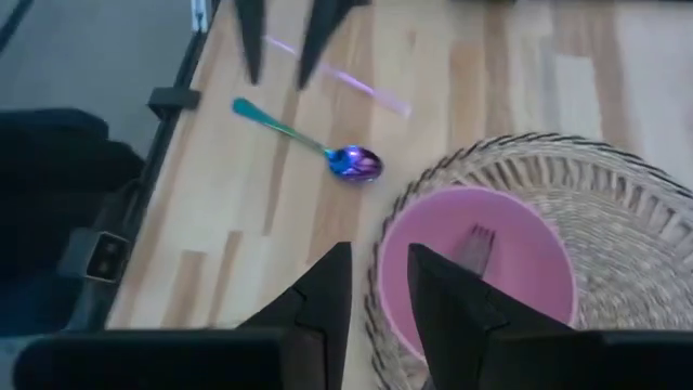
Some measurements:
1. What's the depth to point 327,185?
About 38.7 centimetres from the camera.
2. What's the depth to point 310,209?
About 37.8 centimetres from the camera.
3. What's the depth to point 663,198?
About 35.6 centimetres from the camera.
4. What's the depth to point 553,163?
About 37.8 centimetres from the camera.
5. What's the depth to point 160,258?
About 36.6 centimetres from the camera.
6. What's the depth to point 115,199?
About 35.9 centimetres from the camera.
